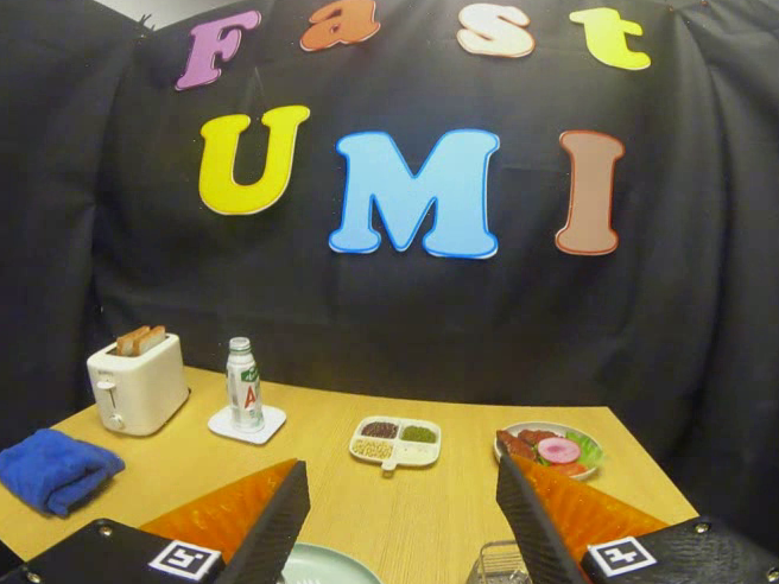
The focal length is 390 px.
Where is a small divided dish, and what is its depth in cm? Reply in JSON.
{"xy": [391, 442], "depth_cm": 68.9}
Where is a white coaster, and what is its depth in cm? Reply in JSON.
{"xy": [222, 424], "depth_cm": 71.1}
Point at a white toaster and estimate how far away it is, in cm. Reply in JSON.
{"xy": [137, 382], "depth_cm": 60.1}
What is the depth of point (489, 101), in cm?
70.6
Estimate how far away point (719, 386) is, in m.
0.614
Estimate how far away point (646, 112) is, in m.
0.629
